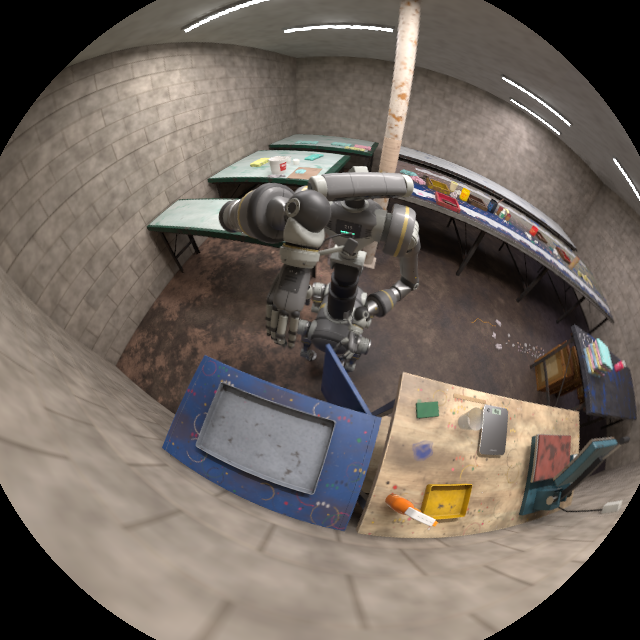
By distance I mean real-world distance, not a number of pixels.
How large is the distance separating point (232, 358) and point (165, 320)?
0.988m

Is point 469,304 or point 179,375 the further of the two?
point 469,304

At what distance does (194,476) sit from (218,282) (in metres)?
2.063

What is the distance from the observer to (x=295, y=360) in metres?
1.767

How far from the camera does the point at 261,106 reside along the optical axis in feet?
7.416

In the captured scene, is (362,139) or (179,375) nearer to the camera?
(179,375)

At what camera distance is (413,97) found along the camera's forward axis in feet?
7.537

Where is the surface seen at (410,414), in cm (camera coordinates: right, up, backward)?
(33.9, -35.4, -71.0)

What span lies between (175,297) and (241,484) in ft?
7.314

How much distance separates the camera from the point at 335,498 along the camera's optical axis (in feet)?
1.811

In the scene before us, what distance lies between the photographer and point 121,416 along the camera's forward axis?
1.936 feet

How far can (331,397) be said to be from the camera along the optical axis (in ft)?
4.183

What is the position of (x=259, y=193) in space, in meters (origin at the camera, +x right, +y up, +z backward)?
(-0.103, 0.215, -0.315)

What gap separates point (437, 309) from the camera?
2.083 metres

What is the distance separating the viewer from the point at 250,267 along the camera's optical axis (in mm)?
2331

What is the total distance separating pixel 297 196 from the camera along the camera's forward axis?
28.2cm

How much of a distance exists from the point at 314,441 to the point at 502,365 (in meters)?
2.264

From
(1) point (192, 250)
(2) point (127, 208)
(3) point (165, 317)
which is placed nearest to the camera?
(2) point (127, 208)

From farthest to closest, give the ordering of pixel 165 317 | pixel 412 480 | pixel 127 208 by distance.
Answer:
pixel 165 317
pixel 127 208
pixel 412 480

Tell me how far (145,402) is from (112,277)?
1.291m

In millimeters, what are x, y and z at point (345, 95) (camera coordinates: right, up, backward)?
(519, 4570, -2682)

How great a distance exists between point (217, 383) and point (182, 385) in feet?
3.975

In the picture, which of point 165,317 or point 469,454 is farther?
point 165,317
